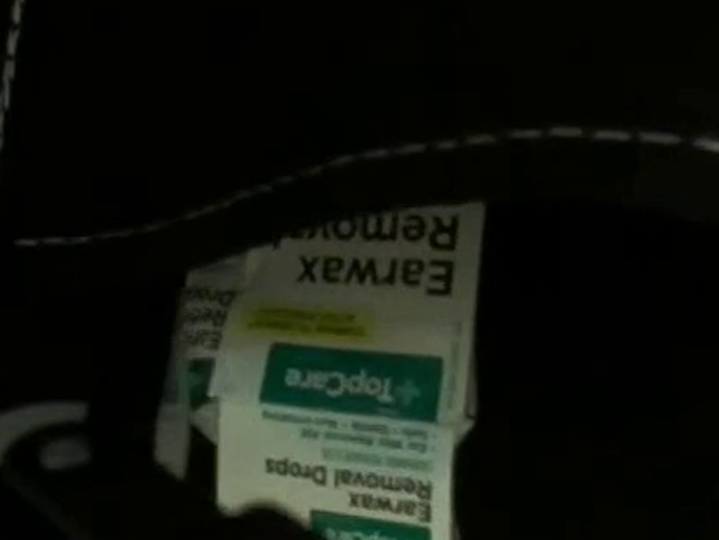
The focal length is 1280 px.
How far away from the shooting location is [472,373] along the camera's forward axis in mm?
227

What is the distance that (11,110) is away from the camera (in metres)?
0.253

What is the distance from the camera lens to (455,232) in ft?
0.759

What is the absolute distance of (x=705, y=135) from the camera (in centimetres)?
17.5

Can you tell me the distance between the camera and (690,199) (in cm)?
17.5

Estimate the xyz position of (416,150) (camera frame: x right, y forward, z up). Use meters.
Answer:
(0.009, 0.200, 0.019)

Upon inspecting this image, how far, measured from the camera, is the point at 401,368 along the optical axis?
0.757ft

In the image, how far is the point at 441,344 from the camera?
0.751 feet

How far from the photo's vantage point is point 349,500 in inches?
9.08

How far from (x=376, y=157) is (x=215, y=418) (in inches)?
2.60

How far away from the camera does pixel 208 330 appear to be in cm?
24.7

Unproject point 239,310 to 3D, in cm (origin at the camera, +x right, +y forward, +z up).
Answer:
(-2.3, 24.6, -0.8)

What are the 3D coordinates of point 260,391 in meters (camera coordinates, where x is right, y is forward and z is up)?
(-0.019, 0.239, -0.022)
